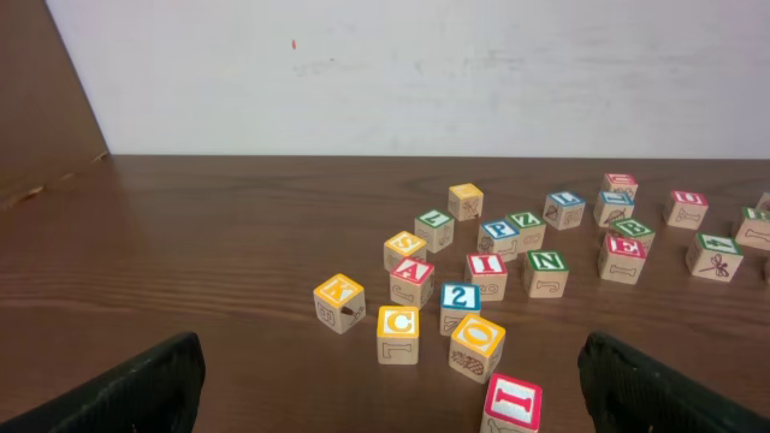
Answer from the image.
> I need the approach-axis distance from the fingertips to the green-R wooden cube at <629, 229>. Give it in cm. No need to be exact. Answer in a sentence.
The approach-axis offset between the TCP and the green-R wooden cube at <629, 229> is 26 cm.
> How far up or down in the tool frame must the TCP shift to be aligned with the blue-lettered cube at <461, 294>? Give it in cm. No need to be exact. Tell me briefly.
Shift 12 cm down.
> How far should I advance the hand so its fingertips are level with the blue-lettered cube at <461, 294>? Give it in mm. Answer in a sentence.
The gripper's remaining advance to be level with the blue-lettered cube at <461, 294> is 176 mm.
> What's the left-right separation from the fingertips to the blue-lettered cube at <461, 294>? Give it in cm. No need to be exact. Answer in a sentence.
The left-right offset of the blue-lettered cube at <461, 294> with respect to the end effector is 6 cm right.
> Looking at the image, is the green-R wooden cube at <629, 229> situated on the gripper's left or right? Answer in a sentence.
To line up with the green-R wooden cube at <629, 229>, the gripper must shift right.
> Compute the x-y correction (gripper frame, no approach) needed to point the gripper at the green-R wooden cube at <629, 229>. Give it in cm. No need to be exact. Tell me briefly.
It's 23 cm right and 10 cm down.
